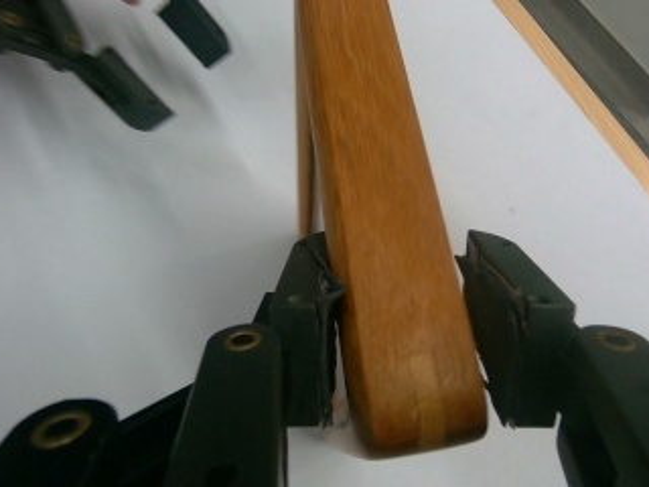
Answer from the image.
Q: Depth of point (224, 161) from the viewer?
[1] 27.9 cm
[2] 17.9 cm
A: [1] 27.9 cm
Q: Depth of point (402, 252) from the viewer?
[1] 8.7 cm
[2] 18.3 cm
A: [1] 8.7 cm
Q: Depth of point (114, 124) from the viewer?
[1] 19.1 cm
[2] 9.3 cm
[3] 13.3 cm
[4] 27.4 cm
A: [4] 27.4 cm
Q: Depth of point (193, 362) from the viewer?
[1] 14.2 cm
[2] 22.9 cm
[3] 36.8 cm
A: [2] 22.9 cm
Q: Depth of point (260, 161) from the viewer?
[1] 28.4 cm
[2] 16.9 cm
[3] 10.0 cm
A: [1] 28.4 cm
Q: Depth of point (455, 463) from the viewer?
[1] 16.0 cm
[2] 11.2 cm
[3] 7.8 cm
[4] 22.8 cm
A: [4] 22.8 cm
